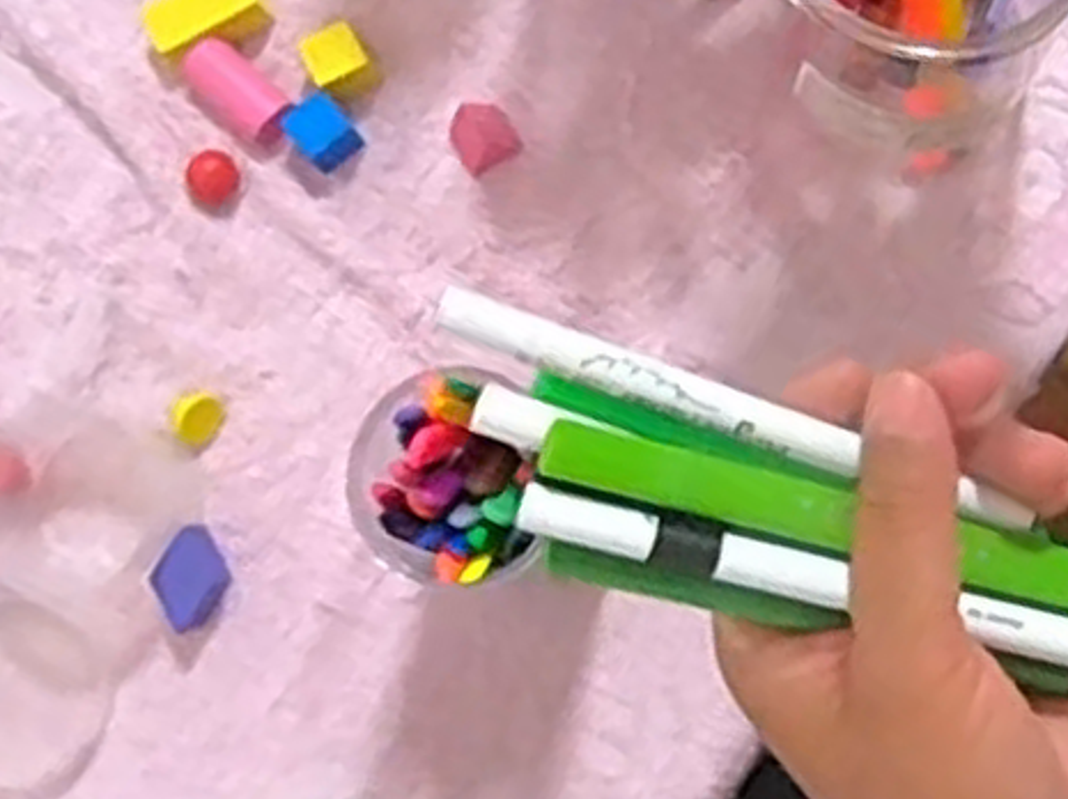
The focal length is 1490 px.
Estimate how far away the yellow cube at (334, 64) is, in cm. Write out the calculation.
Edge pixels: (314, 29), (358, 97)
Actual size ≈ 2.9 cm
Size in the image = √((358 − 314)² + (97 − 29)²) = 81 px
Depth = focal length × actual size ÷ size in the image = 1490 × 2.9 ÷ 81 = 53.3 cm
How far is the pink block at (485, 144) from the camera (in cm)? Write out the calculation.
Edge pixels: (463, 102), (500, 166)
Actual size ≈ 2.7 cm
Size in the image = √((500 − 463)² + (166 − 102)²) = 74 px
Depth = focal length × actual size ÷ size in the image = 1490 × 2.7 ÷ 74 = 54.4 cm
